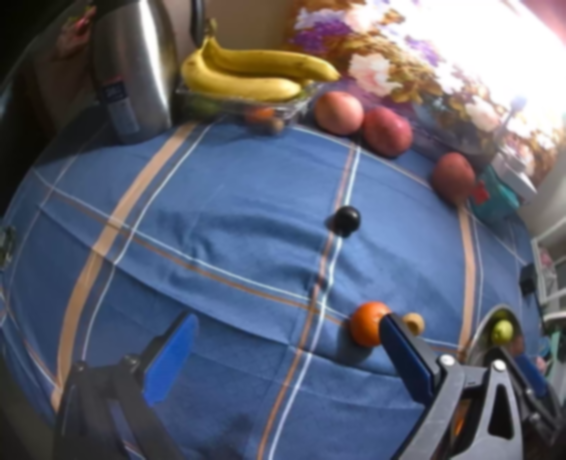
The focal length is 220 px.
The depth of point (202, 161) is 0.229 metres.
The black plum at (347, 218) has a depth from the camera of 0.206 metres.
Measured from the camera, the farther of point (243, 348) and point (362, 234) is point (362, 234).
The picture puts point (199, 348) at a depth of 0.156 metres.
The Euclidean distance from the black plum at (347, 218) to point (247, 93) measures 0.190 metres.
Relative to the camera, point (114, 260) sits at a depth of 0.168 metres.
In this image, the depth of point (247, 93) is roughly 0.209 metres.
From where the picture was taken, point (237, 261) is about 0.190 metres away.
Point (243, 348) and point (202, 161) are 0.207 metres apart.
